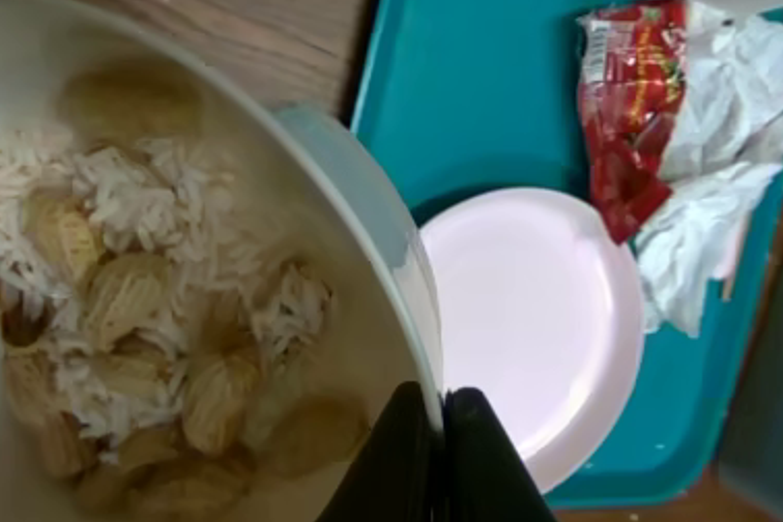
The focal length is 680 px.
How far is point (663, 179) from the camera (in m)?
0.41
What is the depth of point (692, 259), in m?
0.42
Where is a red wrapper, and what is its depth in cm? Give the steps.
Position in the image: (632, 79)
Endpoints: (631, 5), (631, 235)
Span in the image = 235 − 5 = 230 px
Actual span ≈ 12.5 cm
Distance from the camera = focal length × actual span / span in the image = 680 × 12.5 / 230 = 37.0 cm
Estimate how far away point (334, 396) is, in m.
0.13
